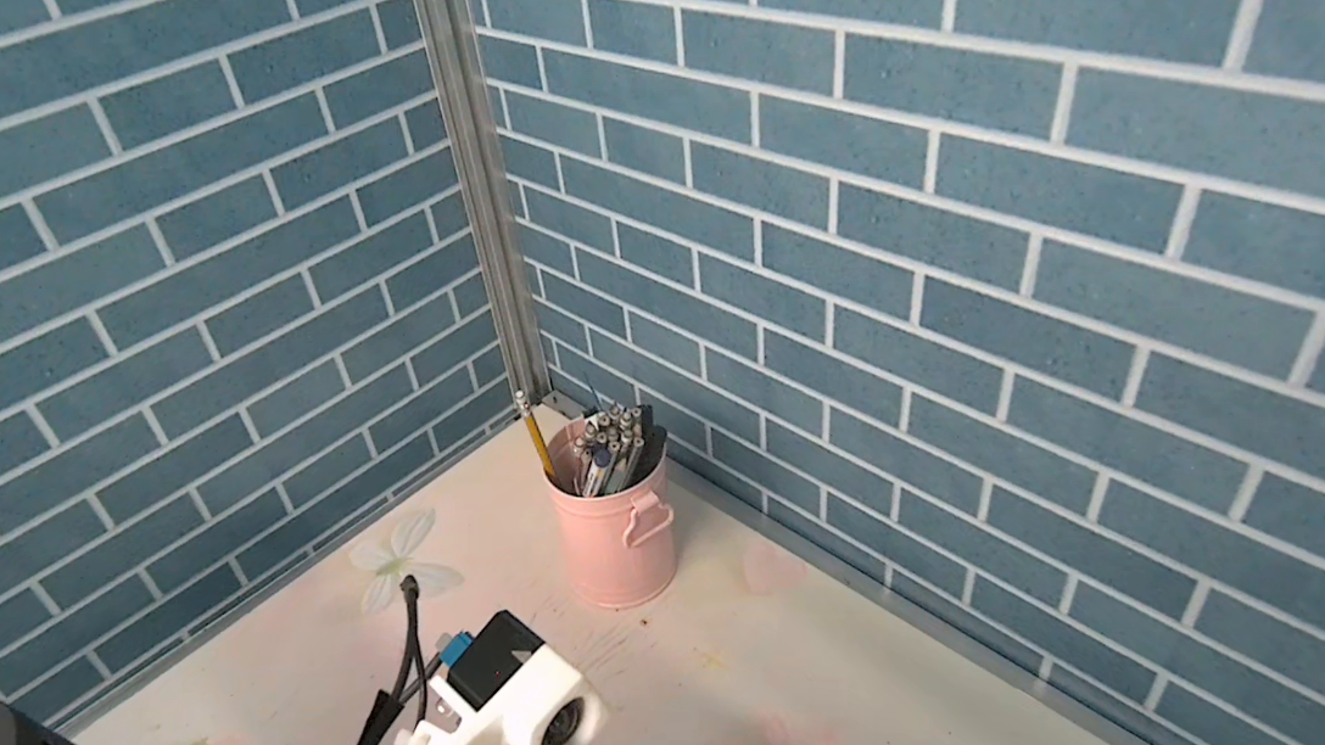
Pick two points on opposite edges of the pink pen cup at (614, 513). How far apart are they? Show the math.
True span ~ 8.4 cm
Opposite edges: (559, 522), (671, 505)
Span in pixels = sqrt((671 - 559)**2 + (522 - 505)**2) = 113 px
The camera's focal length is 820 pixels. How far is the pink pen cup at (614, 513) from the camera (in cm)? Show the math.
Distance = focal length * true span / span in pixels = 820 * 8.4 / 113 = 61.0 cm
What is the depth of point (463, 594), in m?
0.69
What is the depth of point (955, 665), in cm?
59.1
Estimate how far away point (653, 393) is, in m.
0.77
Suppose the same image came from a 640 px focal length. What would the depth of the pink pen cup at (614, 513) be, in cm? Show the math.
Distance = focal length * true span / span in pixels = 640 * 8.4 / 113 = 47.6 cm
